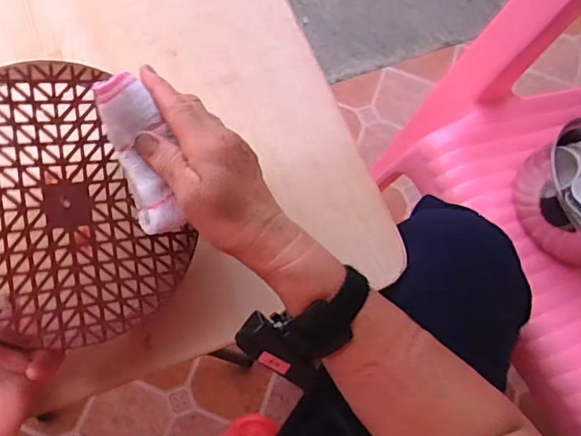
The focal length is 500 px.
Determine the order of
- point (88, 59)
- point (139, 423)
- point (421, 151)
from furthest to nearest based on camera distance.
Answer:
point (139, 423)
point (421, 151)
point (88, 59)

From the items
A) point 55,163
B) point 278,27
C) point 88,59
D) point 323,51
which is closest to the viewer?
point 55,163

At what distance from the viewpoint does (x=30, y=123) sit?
321mm

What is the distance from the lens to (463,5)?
1301 mm

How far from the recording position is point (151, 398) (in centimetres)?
83.4

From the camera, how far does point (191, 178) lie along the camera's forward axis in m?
0.33

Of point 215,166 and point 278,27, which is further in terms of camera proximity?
point 278,27

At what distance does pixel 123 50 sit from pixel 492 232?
41.0cm

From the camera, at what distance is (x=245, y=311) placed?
43.5cm

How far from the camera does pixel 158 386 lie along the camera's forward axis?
2.760 ft

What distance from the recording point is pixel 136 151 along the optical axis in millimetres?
349

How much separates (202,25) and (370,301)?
13.44 inches

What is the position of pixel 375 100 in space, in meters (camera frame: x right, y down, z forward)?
(0.181, -0.260, 1.158)

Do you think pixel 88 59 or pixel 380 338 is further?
pixel 88 59

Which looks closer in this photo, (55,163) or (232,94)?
(55,163)

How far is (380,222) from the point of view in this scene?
496 mm

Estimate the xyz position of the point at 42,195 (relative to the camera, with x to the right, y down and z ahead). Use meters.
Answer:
(-0.172, -0.016, 0.322)

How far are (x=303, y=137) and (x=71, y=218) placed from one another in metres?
0.26

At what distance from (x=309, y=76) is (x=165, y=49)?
0.502ft

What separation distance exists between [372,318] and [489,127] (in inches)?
15.04

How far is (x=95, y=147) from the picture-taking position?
34.4cm

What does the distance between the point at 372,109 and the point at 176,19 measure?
2.290 feet

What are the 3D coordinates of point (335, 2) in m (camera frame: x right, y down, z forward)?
(0.096, -0.491, 1.190)
